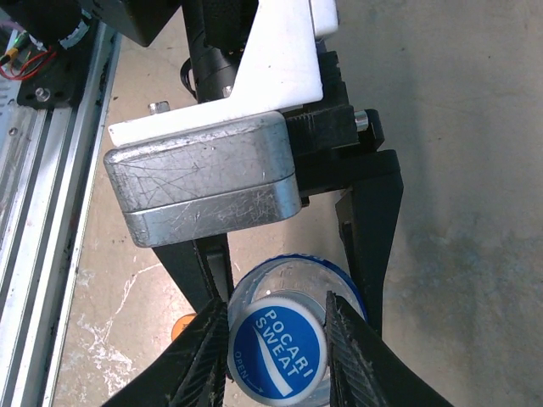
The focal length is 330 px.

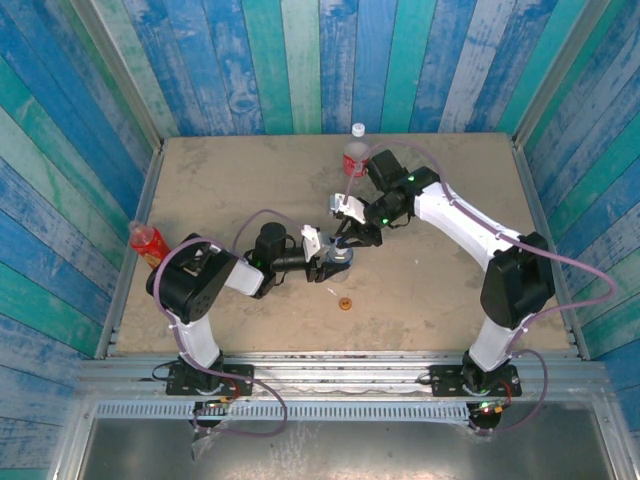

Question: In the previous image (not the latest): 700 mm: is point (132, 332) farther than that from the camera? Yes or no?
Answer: no

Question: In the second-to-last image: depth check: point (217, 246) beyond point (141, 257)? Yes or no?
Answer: no

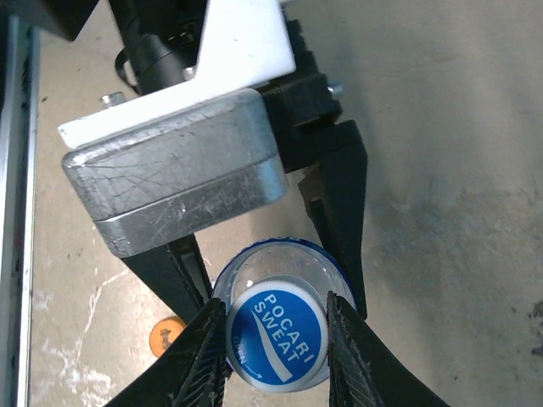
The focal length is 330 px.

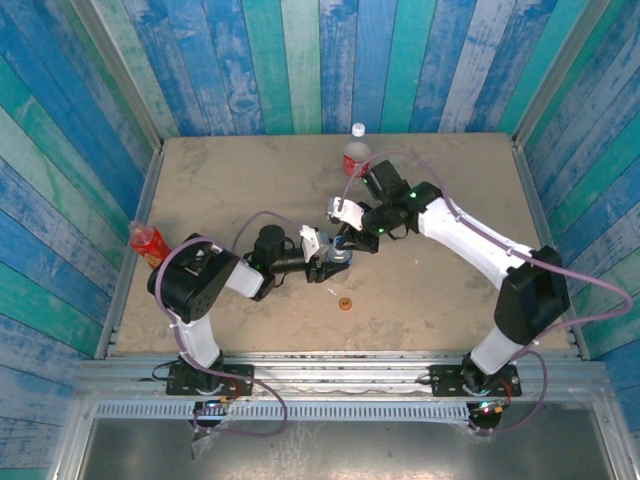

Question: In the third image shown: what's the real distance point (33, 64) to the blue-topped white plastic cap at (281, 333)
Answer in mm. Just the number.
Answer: 372

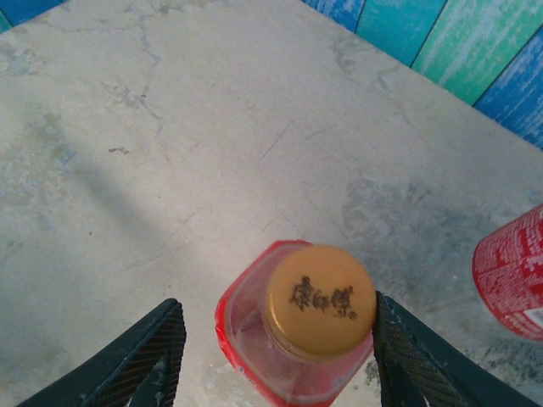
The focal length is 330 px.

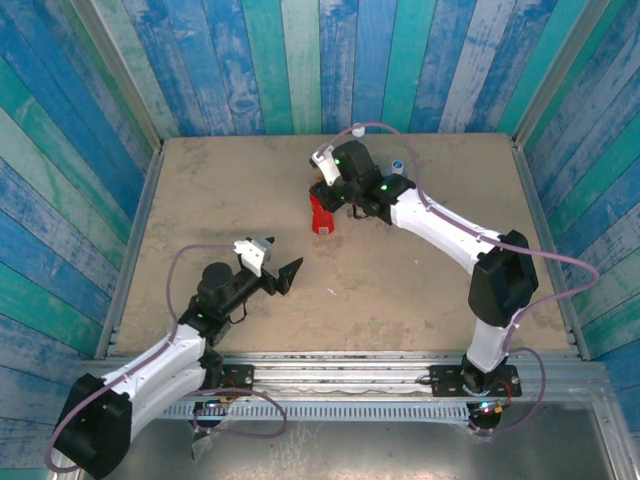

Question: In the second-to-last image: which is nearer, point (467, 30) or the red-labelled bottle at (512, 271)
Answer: red-labelled bottle at (512, 271)

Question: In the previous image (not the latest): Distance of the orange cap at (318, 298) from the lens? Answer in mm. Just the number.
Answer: 87

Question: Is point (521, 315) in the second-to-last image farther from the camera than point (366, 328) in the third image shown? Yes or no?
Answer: yes

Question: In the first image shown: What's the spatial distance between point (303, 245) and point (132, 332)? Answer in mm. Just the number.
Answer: 155

